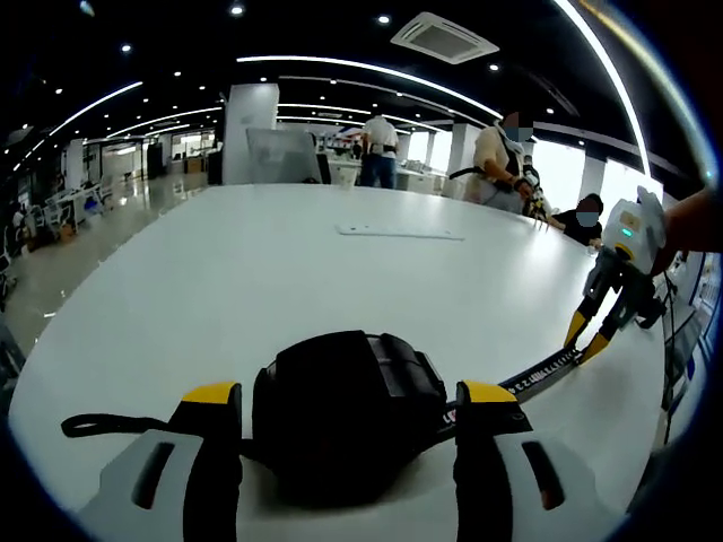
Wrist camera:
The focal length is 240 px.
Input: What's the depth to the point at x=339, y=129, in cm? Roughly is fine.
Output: 560 centimeters.
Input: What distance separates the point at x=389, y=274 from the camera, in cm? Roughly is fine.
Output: 32 centimeters.
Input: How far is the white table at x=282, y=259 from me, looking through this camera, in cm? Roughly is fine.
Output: 33 centimeters.
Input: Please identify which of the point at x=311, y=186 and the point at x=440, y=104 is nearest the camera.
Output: The point at x=311, y=186.
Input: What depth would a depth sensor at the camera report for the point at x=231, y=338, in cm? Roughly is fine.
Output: 19 centimeters.
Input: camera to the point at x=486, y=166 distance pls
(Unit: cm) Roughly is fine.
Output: 122 centimeters.
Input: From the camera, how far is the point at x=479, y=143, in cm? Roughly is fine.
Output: 126 centimeters.
